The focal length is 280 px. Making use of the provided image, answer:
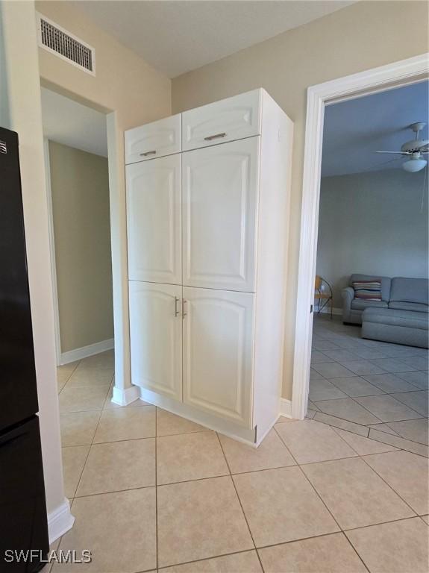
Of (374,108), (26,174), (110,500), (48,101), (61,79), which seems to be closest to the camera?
(26,174)

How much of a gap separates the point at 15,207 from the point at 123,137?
1.47 metres

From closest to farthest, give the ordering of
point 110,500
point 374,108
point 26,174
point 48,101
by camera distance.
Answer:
point 26,174 → point 110,500 → point 48,101 → point 374,108

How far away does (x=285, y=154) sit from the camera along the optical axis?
1866mm

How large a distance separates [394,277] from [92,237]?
492 cm

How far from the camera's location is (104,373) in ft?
9.82

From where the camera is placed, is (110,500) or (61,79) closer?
(110,500)

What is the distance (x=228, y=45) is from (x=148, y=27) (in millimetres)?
563

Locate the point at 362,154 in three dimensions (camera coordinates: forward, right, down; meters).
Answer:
(4.23, 2.23, -2.00)

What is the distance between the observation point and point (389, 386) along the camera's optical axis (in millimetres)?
2725

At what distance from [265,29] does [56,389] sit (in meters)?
2.47

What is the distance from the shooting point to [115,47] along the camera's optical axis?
1.97 metres

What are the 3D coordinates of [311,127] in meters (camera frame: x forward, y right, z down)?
(1.86, 0.64, -1.06)

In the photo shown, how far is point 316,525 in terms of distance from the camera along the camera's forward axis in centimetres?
133

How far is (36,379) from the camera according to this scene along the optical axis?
1128 millimetres

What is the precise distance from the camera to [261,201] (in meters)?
1.62

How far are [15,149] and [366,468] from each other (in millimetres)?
2333

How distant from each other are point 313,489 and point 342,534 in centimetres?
26

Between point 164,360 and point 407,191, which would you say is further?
point 407,191

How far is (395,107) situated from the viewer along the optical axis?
2.79m

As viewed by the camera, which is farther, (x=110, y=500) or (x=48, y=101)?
(x=48, y=101)

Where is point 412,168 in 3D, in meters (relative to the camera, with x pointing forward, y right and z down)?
(3.53, 2.50, -1.48)

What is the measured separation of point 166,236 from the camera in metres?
2.00
